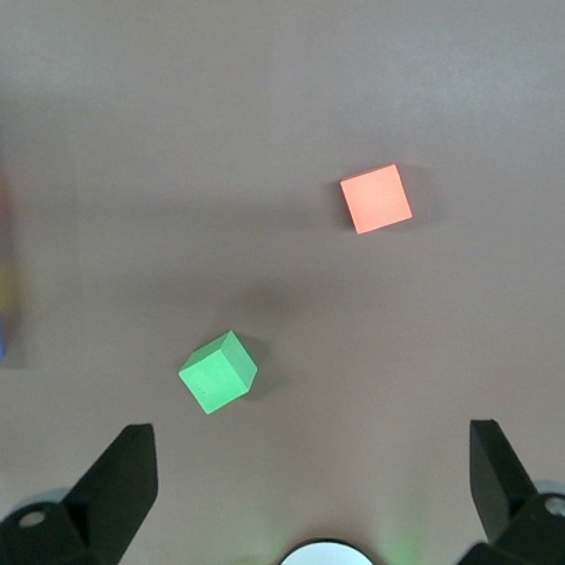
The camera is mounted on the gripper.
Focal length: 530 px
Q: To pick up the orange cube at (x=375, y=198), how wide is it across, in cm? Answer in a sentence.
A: The width across the orange cube at (x=375, y=198) works out to 6.3cm.
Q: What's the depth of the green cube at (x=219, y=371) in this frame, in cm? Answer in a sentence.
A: Seen from the camera, the green cube at (x=219, y=371) lies at a depth of 61.3cm.
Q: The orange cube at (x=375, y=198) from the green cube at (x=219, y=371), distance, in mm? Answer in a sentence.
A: The distance from the orange cube at (x=375, y=198) to the green cube at (x=219, y=371) is 269mm.
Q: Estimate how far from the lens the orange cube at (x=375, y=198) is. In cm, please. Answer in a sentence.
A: The depth of the orange cube at (x=375, y=198) is 57.1cm.
